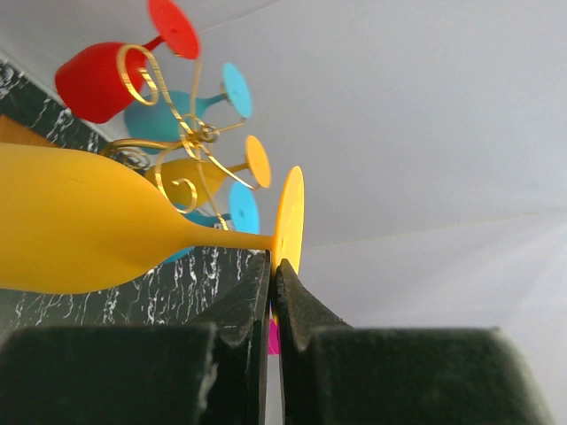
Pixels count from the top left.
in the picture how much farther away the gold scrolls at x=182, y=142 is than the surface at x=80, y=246 0.259 m.
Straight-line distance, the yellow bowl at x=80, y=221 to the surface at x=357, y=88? 0.594 m.
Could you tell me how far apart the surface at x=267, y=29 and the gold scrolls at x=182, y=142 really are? 0.269 m.
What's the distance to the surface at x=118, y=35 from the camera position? 0.538 m.
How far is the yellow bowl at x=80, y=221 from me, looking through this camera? 0.129 m.
